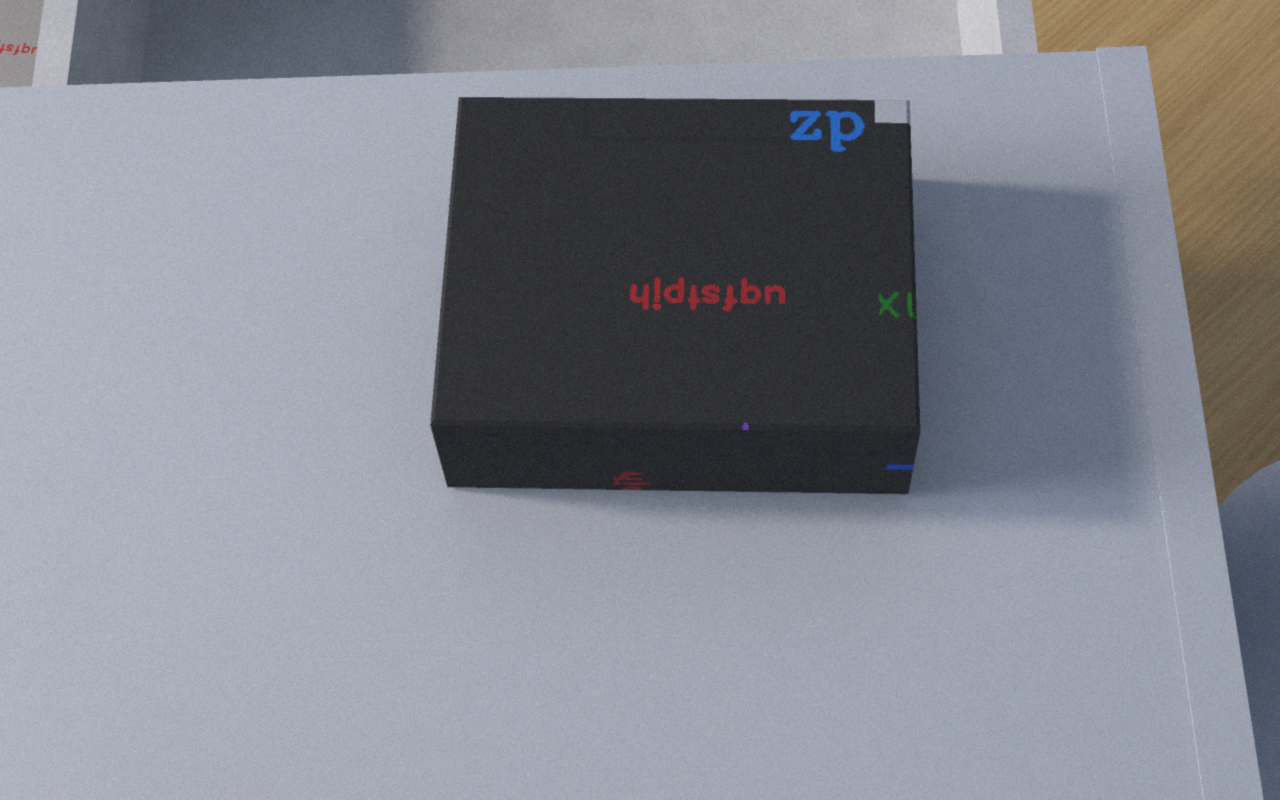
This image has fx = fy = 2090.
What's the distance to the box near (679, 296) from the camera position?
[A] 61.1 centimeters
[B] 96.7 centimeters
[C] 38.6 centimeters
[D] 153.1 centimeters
C
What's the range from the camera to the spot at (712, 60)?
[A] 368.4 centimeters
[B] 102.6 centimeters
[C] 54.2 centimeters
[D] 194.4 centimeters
C
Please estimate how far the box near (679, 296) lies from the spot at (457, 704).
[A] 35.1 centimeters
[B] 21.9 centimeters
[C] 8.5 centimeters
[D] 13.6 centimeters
C
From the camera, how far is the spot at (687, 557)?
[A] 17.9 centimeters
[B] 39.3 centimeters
B
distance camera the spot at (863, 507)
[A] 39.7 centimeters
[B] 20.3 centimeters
A
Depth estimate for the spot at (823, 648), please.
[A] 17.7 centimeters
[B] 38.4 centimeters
B
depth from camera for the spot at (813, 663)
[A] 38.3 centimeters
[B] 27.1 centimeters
A
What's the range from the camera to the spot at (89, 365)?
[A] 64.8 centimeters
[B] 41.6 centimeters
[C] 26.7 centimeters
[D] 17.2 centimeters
B
